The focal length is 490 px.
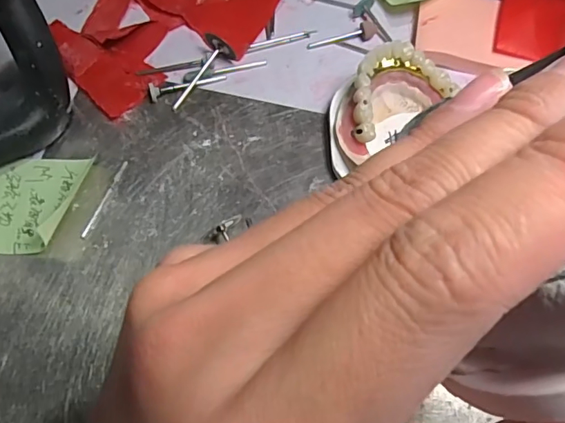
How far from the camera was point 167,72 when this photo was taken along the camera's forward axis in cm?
27.4

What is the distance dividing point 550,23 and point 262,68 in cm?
16.5

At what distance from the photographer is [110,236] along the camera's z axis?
234mm

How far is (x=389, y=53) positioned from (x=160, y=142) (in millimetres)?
124

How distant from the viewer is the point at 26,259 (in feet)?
0.758

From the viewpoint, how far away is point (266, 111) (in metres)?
0.264

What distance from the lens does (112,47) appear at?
0.280 metres

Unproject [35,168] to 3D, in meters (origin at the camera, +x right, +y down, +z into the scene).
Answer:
(-0.125, -0.022, 0.249)

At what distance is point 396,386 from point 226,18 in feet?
0.876

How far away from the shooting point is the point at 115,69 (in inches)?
10.80

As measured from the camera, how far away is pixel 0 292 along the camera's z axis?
0.224m

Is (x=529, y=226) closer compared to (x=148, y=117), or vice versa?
(x=529, y=226)

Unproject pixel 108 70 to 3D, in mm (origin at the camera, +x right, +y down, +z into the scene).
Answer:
(-98, -79, 273)

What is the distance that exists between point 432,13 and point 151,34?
0.163 meters

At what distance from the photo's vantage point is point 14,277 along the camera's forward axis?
227mm

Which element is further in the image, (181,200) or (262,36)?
(262,36)

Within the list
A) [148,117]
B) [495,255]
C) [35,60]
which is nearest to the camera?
[495,255]

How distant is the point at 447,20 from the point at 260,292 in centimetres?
25.2

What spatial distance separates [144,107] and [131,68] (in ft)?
0.094

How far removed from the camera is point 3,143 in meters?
0.233

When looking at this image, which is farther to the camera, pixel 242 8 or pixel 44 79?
pixel 242 8

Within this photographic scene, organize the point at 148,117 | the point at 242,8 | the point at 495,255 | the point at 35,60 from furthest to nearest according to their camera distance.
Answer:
the point at 242,8, the point at 148,117, the point at 35,60, the point at 495,255

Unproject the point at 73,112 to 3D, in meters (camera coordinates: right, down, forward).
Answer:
(-0.112, -0.053, 0.262)
